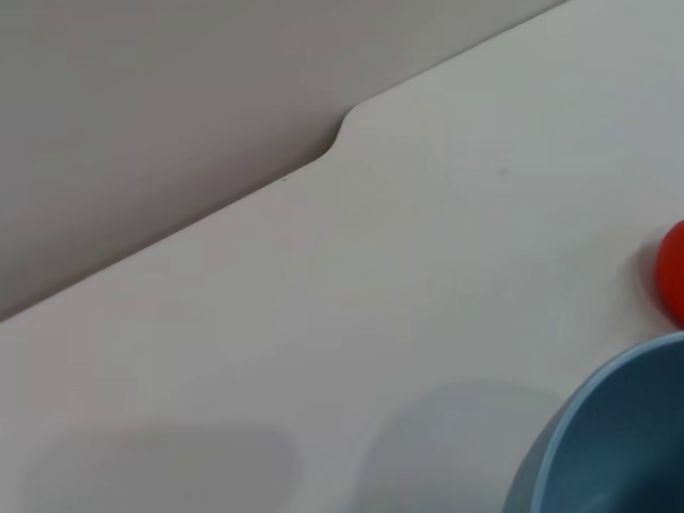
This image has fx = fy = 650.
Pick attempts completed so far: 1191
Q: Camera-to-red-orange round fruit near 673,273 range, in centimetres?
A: 34.8
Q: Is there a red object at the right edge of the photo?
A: Yes, there is.
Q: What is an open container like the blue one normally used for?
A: Holding things.
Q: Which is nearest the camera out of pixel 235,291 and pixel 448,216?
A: pixel 235,291
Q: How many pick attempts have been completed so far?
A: So far, 1191 pick attempts have been completed.
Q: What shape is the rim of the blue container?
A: The rim of the blue container is curved and looks round.
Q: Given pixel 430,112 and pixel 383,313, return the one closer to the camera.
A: pixel 383,313
